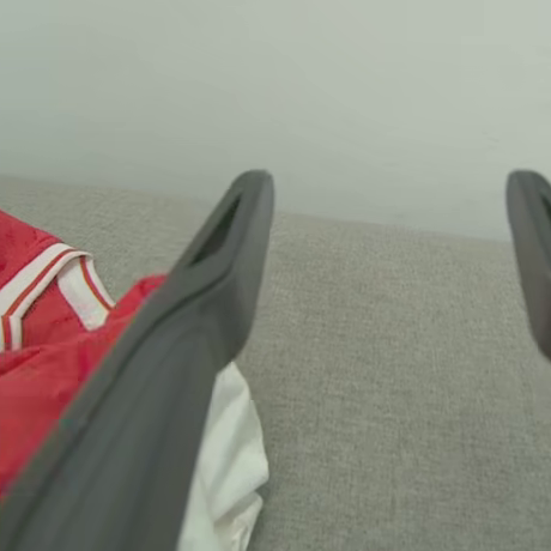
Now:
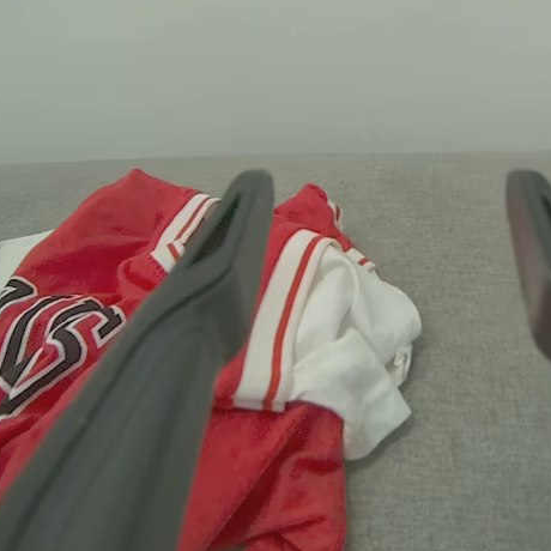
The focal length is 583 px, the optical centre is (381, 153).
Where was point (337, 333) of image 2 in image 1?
hidden
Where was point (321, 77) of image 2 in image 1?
[238, 112]
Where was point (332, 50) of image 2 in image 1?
[255, 86]
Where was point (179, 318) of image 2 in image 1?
on the gripper
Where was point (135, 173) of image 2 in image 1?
out of view
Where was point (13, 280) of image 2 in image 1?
out of view
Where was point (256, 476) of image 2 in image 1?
out of view
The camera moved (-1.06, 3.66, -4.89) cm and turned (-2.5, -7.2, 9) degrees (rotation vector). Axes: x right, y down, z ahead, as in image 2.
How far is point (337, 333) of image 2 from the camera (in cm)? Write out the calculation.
Same point in image 1: hidden, so can't triangulate
Depth ≈ 25.0 cm
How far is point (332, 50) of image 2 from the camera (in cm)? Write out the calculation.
Same point in image 1: (255, 86)
Lens distortion: small
Corrected for the turn = (255, 86) rotated by (2.5, 7.2, -9) degrees = (319, 76)
Shift in y = 76 - 50 = 26 px
Pixels from centre = 76 - 153 = -77 px
Depth = (focal length × move down - pixels from centre × move ahead) / shift = (583 × 3.66 - (-77) × (-4.89)) / 26 = (2133.78 - 376.53) / 26 = 1757.25 / 26 = 67.6 cm
